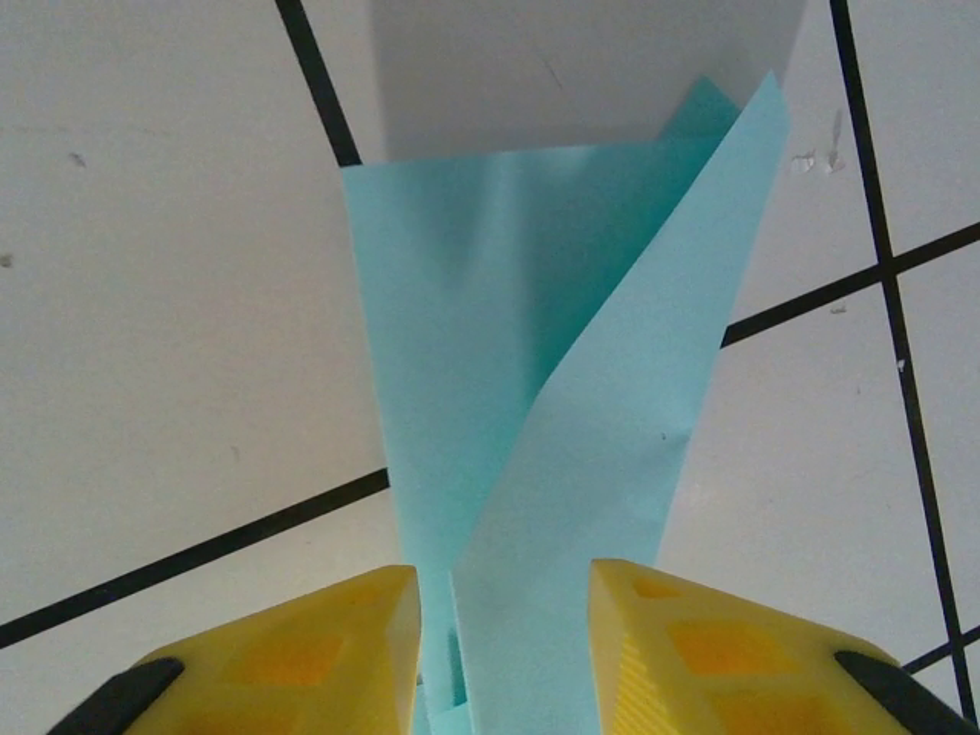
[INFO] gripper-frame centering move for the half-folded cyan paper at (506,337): right by 0.1 cm, then up by 2.8 cm
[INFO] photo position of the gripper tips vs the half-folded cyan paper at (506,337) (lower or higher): lower
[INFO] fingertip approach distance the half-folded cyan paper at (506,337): 3.6 cm
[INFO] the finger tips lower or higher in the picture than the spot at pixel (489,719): higher
